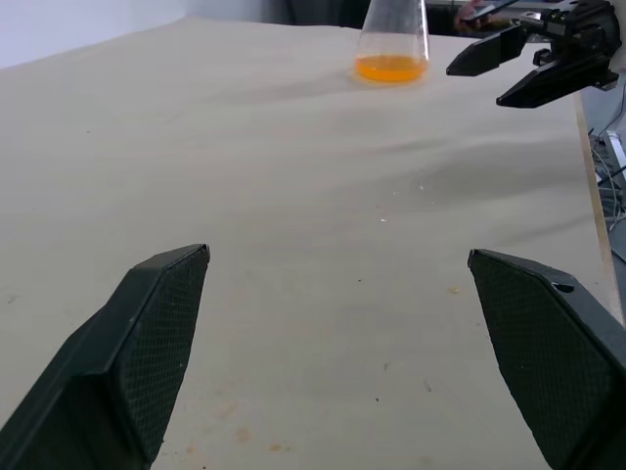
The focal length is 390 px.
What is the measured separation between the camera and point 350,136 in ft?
1.18

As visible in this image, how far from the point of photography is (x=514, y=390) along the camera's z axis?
8.2cm

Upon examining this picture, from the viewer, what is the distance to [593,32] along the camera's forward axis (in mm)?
257

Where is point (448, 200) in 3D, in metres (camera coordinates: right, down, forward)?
(0.096, -0.025, 0.272)

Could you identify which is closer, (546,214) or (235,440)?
(235,440)

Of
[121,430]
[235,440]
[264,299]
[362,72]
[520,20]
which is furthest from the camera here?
[362,72]

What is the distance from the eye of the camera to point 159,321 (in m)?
0.07

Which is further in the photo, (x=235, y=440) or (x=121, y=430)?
(x=235, y=440)

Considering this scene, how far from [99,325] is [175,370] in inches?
0.84

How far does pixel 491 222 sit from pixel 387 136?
0.14 m

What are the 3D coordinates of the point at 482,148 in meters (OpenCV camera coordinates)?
(0.148, -0.077, 0.334)

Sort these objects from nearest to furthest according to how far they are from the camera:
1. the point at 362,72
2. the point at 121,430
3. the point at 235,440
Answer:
the point at 121,430 → the point at 235,440 → the point at 362,72

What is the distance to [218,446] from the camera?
14.3 cm

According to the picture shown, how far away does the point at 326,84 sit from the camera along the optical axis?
48.9 cm

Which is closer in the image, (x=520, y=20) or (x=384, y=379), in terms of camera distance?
(x=384, y=379)

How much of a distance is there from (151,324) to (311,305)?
133mm

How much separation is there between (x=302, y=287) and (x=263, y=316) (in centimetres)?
2.8

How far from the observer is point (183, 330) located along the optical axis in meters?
0.08

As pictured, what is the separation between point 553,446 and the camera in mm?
69

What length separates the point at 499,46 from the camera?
13.07 inches

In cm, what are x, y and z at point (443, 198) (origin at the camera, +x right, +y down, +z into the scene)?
(9.3, -2.7, 27.4)

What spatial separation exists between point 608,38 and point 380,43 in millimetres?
257

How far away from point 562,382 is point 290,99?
431 mm
